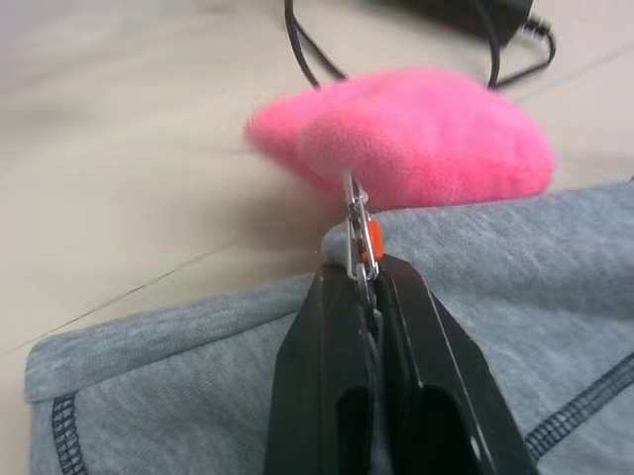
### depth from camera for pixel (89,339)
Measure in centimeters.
9.7 cm

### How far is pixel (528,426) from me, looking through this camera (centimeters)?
8.4 cm

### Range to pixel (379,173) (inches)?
4.1 in

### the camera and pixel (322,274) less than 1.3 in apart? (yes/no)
no

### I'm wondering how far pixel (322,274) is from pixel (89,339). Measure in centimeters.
6.3 cm

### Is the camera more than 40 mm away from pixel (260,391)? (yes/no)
yes

